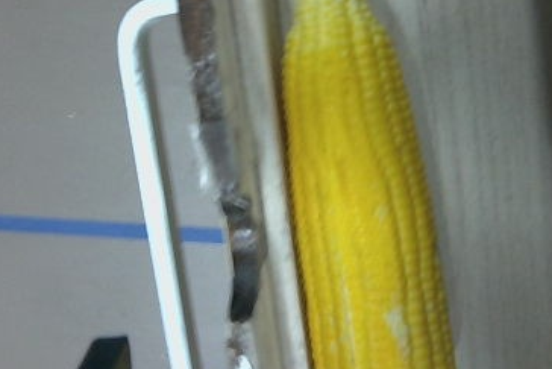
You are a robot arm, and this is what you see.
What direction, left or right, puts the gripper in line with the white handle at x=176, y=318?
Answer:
left
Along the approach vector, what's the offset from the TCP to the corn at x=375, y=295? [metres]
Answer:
0.073
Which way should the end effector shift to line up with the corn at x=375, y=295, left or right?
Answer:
right
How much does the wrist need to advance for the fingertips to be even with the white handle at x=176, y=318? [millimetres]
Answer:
104
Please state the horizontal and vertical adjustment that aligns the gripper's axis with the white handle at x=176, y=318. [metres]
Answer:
left 0.055; down 0.039
